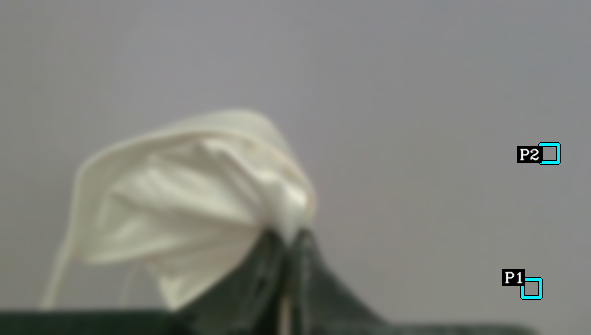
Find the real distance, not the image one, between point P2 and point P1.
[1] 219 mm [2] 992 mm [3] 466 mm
1
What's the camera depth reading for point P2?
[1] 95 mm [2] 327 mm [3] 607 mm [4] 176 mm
2
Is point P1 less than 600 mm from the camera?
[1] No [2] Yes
2
